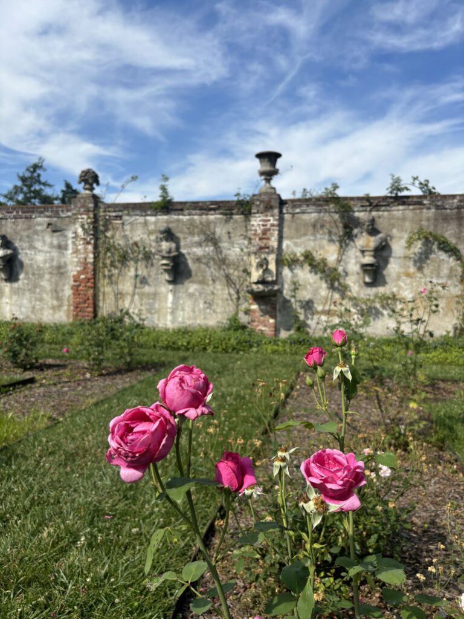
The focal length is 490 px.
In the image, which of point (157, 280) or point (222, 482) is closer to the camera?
point (222, 482)

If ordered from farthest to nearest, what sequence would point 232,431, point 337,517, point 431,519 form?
point 232,431 > point 431,519 > point 337,517

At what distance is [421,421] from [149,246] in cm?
700

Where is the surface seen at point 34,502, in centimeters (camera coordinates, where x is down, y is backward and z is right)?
(109, -277, -112)

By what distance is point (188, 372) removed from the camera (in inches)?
46.3

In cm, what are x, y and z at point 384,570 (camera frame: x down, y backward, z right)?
(65, -122, 38)

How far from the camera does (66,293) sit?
10.2 metres

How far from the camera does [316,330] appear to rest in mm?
9062

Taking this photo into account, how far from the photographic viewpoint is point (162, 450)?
39.9 inches

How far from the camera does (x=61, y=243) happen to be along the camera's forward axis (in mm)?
10164

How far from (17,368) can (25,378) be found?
2.99ft

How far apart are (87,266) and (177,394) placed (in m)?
9.35

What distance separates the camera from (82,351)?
7.09 m

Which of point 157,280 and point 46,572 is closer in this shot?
point 46,572

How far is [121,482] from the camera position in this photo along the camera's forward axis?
10.1 ft

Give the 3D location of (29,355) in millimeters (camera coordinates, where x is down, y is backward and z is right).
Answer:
(653, -7004, -2903)

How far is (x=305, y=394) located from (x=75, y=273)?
6165 millimetres

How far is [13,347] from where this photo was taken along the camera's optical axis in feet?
22.7

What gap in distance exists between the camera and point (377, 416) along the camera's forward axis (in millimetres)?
4574

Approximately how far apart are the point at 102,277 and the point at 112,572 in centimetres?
835

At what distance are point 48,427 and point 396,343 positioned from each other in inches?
200

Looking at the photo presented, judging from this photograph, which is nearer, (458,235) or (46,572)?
(46,572)

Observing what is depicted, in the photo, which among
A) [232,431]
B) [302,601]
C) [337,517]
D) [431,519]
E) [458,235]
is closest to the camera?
[302,601]
